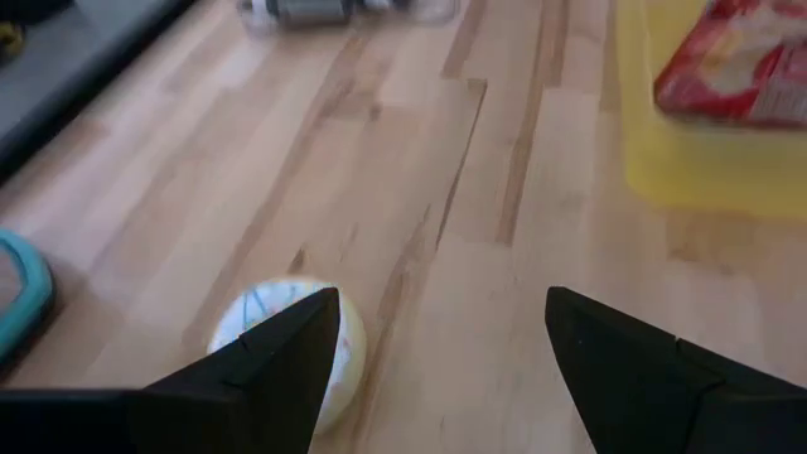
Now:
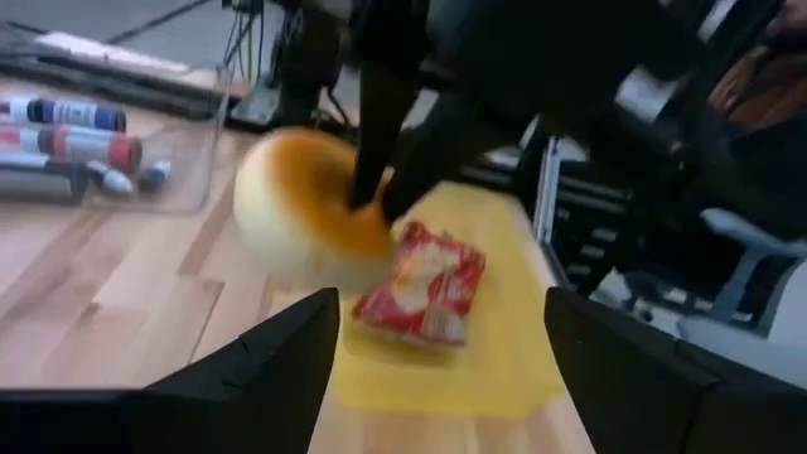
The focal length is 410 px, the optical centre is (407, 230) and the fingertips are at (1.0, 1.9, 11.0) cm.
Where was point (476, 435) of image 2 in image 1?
out of view
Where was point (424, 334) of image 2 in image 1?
[754, 118]
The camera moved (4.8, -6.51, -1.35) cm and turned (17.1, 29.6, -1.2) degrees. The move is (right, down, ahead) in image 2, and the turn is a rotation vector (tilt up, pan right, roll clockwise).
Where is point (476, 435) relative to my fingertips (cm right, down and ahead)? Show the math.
Same point in image 1: out of view, so can't triangulate
Estimated depth ~ 31.7 cm
Right of the camera ~ 5.4 cm
Down from the camera ~ 16.0 cm
From the fingertips = (right, down, depth) - fingertips = (5.4, 16.0, 31.7) - (1.0, 1.9, 11.0) = (4.4, 14.1, 20.7) cm
Between the fingers? no
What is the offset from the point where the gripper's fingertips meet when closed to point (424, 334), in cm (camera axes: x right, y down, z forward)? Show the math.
Same point in image 1: (754, 118)
Lens distortion: small
Corrected for the turn = (754, 118) rotated by (-17.1, -29.6, 1.2) degrees = (479, 259)
Disparity in y = 259 - 334 = -75 px
Pixels from centre = 259 - 230 = 29 px
Depth = (focal length * move down - pixels from centre * move ahead) / disparity = (410 * (-6.51) - 29 * (-1.35)) / (-75) = (-2669.1 - (-39.15)) / (-75) = -2629.95 / (-75) = 35.1 cm
Right of the camera = (x - centre x) * depth / focal length = (424 - 407) * 35.1 / 410 = 1.5 cm
Down from the camera = (y - centre y) * depth / focal length = (334 - 230) * 35.1 / 410 = 8.9 cm
From the fingertips = (right, down, depth) - fingertips = (1.5, 8.9, 35.1) - (1.0, 1.9, 11.0) = (0.5, 7.0, 24.1) cm
Between the fingers? no
